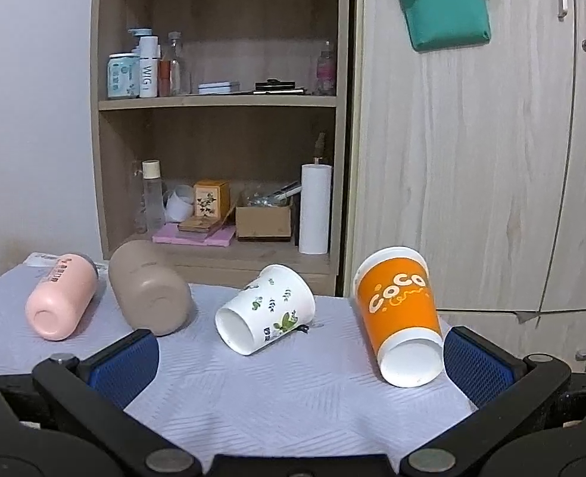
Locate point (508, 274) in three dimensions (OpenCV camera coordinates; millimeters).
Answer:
(397, 67, 753)

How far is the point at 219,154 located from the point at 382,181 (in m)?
0.502

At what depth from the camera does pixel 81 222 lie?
127.4 cm

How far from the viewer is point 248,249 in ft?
3.044

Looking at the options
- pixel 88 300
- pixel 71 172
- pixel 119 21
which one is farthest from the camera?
pixel 71 172

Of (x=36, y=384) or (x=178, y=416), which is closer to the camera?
(x=36, y=384)

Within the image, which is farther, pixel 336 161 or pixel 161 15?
pixel 161 15

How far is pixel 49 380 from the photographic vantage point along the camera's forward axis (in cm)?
7.6

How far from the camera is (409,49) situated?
2.133ft

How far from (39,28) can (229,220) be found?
861 millimetres

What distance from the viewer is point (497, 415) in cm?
6.6

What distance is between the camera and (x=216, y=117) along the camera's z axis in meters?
1.058

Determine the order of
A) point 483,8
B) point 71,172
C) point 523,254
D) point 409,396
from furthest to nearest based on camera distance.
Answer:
point 71,172 → point 523,254 → point 483,8 → point 409,396

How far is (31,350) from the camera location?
1.302 ft

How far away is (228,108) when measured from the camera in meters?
1.048

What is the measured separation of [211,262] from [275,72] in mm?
478

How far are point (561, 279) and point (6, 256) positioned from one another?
164.2 cm

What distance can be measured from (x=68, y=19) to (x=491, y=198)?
1.210 metres

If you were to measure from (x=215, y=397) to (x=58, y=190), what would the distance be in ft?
3.753

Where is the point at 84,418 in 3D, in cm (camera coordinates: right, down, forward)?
(-3.5, 3.1, 6.5)

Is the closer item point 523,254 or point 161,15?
point 523,254

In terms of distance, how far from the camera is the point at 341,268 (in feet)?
2.815

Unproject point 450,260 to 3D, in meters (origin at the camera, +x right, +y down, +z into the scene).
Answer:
(0.278, 0.039, 0.755)
